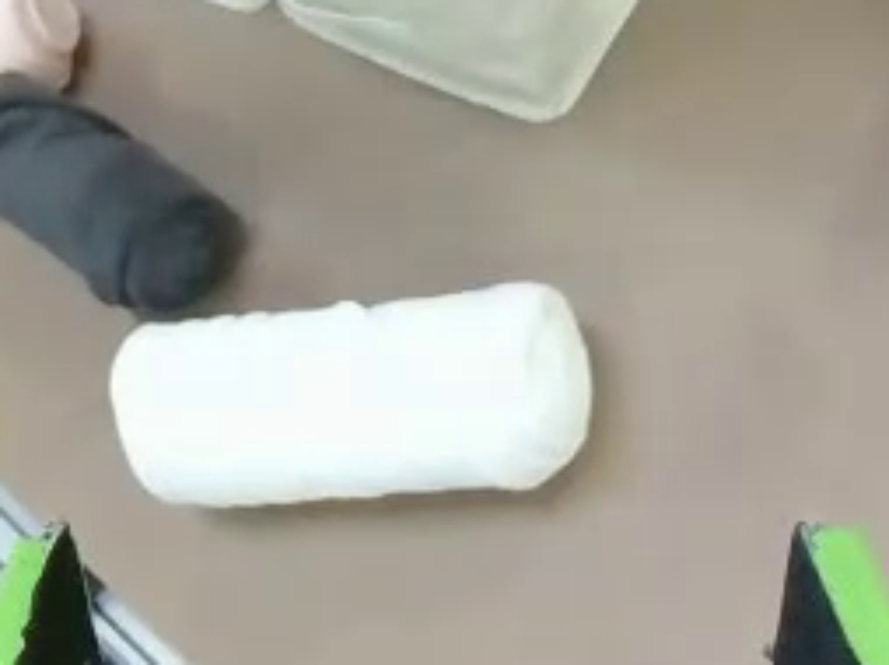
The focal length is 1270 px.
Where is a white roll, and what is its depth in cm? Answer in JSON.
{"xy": [432, 393], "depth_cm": 51.2}
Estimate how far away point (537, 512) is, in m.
0.55
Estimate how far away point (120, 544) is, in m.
0.65
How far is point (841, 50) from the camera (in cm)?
56.9
